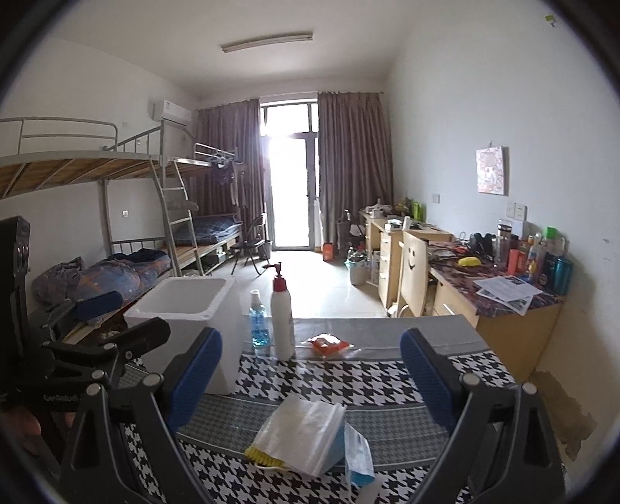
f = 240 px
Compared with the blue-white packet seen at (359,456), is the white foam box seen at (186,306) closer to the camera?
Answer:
No
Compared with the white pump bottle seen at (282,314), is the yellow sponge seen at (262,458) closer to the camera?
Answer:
Yes
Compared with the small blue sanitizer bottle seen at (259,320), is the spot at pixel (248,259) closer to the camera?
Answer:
No
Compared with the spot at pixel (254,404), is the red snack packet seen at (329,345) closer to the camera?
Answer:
No
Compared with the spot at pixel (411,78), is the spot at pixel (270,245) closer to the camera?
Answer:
No
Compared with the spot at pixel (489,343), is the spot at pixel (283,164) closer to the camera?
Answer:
No
